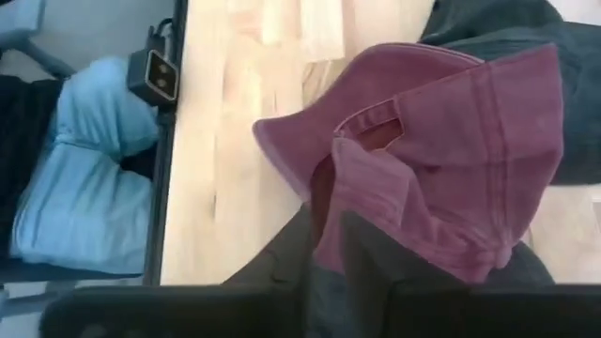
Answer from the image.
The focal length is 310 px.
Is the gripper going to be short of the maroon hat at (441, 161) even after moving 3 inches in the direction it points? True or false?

True.

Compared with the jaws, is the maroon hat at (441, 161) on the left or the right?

Right.

